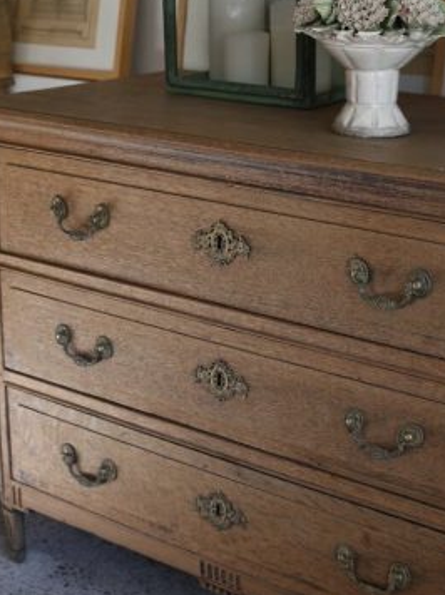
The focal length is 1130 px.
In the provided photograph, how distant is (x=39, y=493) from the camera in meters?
2.20

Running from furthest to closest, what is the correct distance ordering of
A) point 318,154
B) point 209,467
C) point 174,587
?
point 174,587, point 209,467, point 318,154

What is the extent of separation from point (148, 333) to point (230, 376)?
0.18 m

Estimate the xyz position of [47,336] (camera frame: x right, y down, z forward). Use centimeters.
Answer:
(-31, 7, 206)

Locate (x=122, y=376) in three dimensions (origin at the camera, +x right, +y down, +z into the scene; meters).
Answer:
(-0.17, 0.14, 1.96)

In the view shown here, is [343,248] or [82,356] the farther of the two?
[82,356]

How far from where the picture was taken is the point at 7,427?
221 centimetres

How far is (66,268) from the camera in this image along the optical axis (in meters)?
1.98

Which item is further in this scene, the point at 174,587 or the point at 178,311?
the point at 174,587

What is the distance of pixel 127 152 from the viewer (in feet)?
5.88

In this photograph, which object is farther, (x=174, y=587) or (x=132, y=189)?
(x=174, y=587)

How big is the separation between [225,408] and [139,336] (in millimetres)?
199

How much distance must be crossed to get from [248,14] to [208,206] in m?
0.43

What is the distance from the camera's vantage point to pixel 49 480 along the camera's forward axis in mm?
2168

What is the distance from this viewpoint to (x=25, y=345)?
6.92 feet

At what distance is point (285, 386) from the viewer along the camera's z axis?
173 centimetres

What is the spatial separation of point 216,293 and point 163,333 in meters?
0.15

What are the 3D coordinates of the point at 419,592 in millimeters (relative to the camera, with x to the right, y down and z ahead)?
(293, 439, 1680)

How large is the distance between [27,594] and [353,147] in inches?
45.5

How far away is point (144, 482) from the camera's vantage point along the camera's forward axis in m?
1.99

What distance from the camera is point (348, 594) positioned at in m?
1.76

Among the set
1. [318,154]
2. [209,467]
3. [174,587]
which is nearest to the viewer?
[318,154]

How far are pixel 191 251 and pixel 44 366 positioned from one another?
1.53 feet
